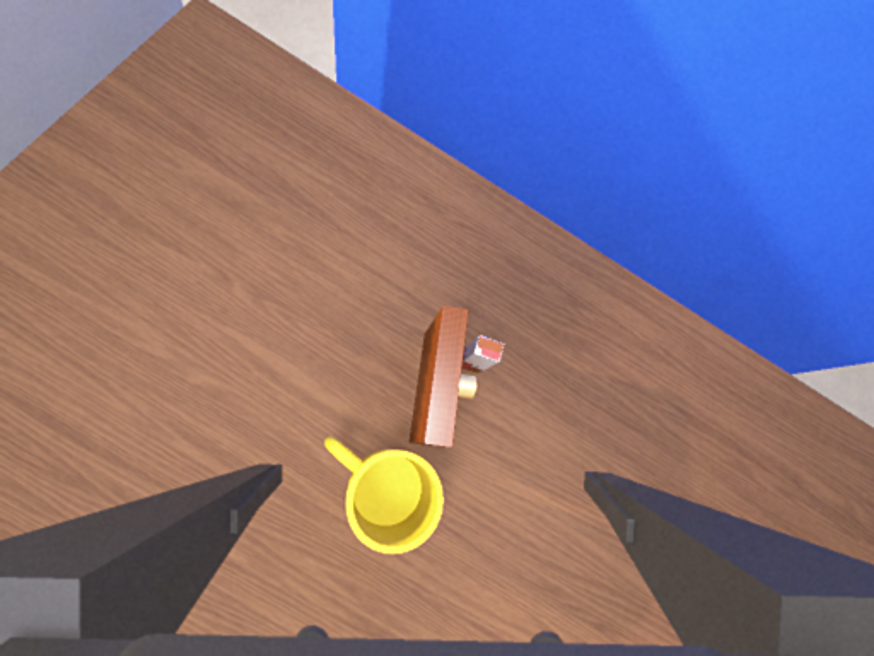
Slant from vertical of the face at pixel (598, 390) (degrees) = 90
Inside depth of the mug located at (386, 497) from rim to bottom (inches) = 3
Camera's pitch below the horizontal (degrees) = 73
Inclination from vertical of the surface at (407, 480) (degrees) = 89
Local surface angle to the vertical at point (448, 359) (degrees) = 90
